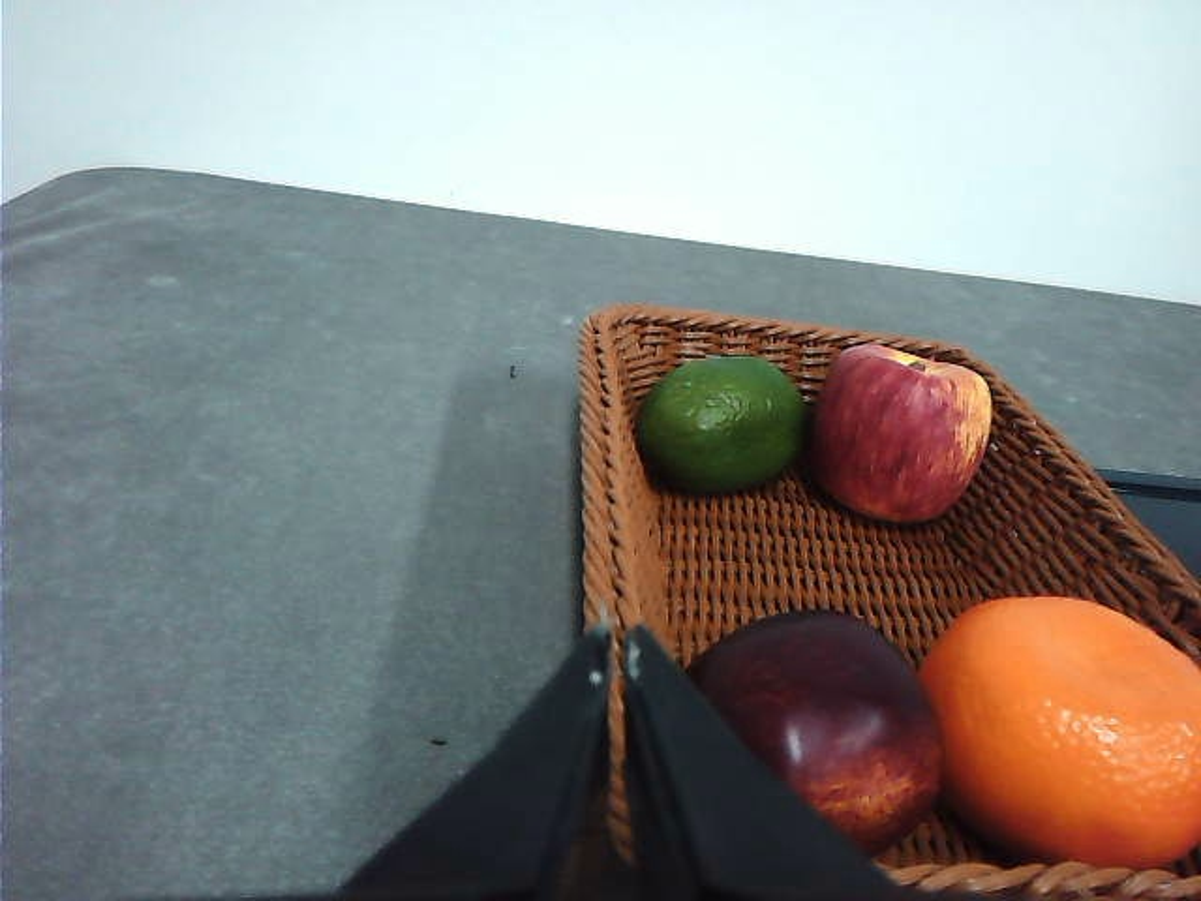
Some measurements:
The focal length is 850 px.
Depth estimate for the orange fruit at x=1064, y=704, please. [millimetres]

Approx. 212 mm.

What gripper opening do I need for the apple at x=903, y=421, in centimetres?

Approx. 6.8 cm.

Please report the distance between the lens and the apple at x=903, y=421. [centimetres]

Approx. 33.5 cm.

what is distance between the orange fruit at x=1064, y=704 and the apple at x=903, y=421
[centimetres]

Approx. 14.4 cm.

